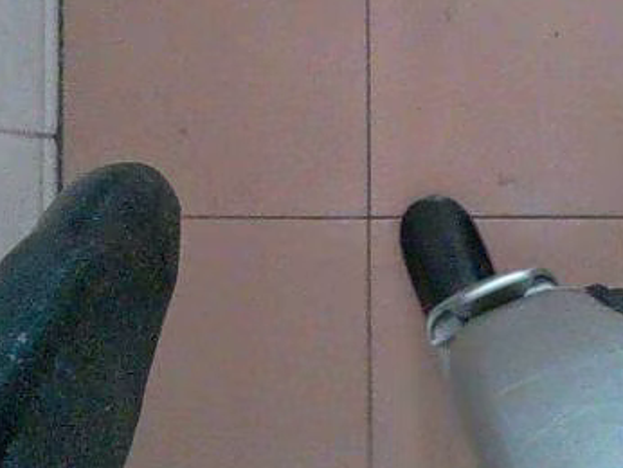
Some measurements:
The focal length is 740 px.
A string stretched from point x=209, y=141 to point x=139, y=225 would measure 620 millimeters.
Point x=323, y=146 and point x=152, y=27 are 199 millimeters apart.
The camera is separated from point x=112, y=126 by 714 millimeters.
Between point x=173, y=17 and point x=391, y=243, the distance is 294 millimeters.
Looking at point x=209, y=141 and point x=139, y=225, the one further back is point x=209, y=141.
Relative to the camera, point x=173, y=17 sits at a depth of 687 millimeters.
